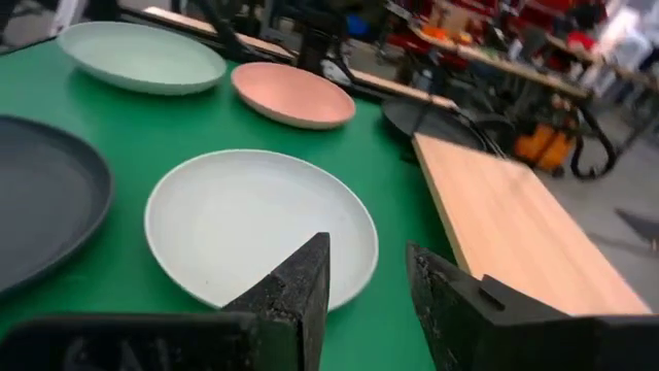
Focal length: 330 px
* **the dark grey plate @ 56,176 L/R:** Left
* **the dark grey plate @ 56,176 z-depth:** 259 mm
